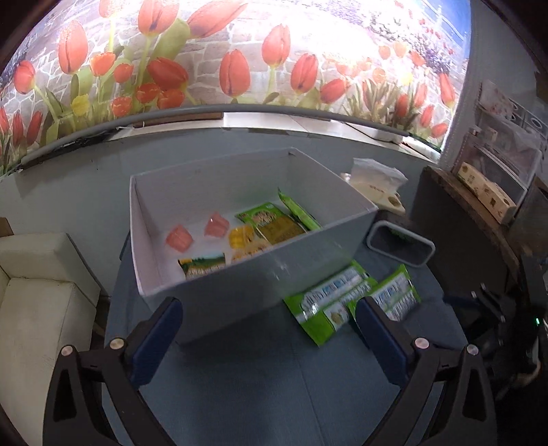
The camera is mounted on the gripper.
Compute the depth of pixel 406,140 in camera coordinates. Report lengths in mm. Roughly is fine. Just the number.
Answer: 605
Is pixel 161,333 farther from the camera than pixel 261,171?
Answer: No.
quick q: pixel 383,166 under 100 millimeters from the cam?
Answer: No.
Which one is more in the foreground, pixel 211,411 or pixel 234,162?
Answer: pixel 211,411
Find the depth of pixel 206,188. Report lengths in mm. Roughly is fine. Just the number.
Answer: 327
